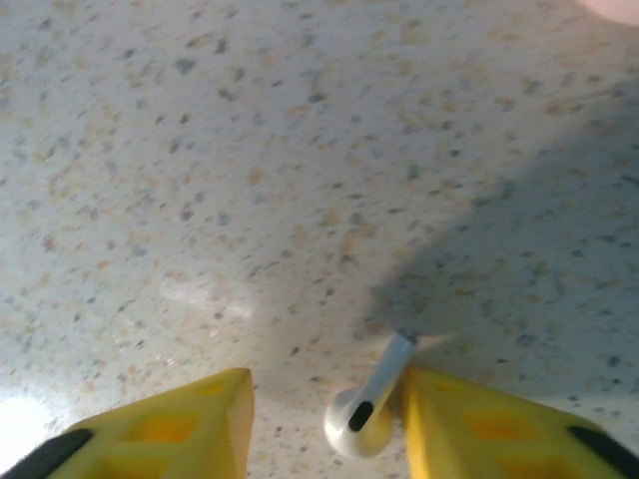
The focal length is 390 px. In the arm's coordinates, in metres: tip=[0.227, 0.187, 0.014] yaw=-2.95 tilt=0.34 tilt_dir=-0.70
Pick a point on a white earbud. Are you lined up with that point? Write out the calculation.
White earbud: at (365, 407)
Spot straight below the gripper: (330, 377)
Gap right in the picture ≈ 0.009 m
Gap up in the picture ≈ -0.004 m
Picture right, in the arm's axes = (cos(yaw), sin(yaw)) = (cos(-2.95), sin(-2.95)) = (-0.982, -0.190)
Picture up, in the arm's axes = (-sin(yaw), cos(yaw)) = (0.190, -0.982)
Move = gap right * picture right + gap up * picture up = 0.009 * (-0.982, -0.190) + (-0.004) * (0.190, -0.982) = (-0.010, 0.002) m
New position = tip + move = (0.227, 0.187) + (-0.010, 0.002) = (0.217, 0.189) m
Distance to move = sqrt((-0.010)^2 + 0.002^2) = 0.010 m
Lined up (within 0.02 m)? 0.010 < 0.02, so yes
